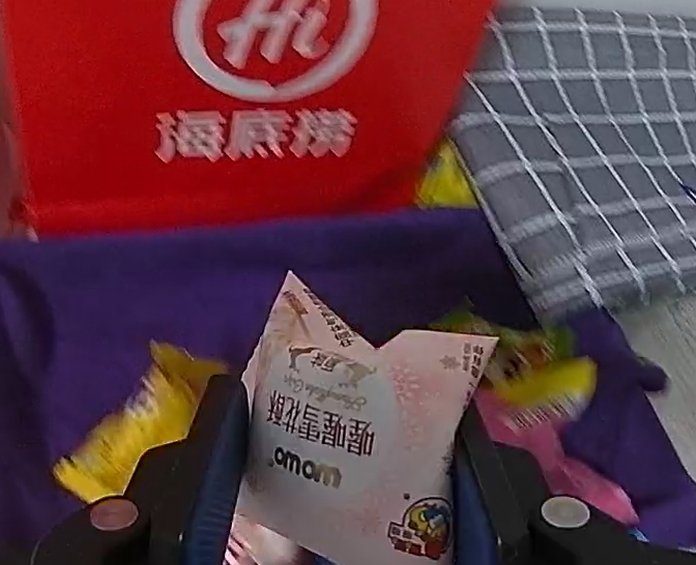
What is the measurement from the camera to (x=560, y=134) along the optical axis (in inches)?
16.35

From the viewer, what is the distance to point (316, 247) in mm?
352

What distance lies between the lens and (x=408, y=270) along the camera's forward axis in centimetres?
37.8

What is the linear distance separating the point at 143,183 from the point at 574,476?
247 millimetres

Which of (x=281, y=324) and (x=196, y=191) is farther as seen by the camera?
(x=196, y=191)

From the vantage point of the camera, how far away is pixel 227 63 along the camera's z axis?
0.851 feet

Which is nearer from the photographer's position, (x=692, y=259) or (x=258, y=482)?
(x=258, y=482)

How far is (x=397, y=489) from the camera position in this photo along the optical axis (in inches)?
3.87

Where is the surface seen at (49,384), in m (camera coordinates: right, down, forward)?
(-0.143, 0.051, 0.282)

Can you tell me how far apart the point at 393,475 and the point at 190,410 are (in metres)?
0.155

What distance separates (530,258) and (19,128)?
0.274m

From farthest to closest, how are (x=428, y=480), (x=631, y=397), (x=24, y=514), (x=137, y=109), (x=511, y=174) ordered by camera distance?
1. (x=511, y=174)
2. (x=631, y=397)
3. (x=137, y=109)
4. (x=24, y=514)
5. (x=428, y=480)

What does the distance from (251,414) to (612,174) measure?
1.201 ft

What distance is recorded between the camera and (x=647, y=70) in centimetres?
47.5

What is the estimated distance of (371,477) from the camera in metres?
0.101

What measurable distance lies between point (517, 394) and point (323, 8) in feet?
0.611

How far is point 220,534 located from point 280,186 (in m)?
0.256

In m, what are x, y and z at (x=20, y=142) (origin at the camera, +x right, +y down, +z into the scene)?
(-0.148, -0.061, 0.255)

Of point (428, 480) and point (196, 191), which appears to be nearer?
point (428, 480)

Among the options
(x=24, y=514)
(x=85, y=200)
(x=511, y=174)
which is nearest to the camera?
(x=24, y=514)

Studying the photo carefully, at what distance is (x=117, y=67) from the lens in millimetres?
242

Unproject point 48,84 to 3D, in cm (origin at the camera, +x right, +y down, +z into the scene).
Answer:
(-12.5, -8.1, 23.6)

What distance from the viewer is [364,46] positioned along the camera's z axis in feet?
0.905
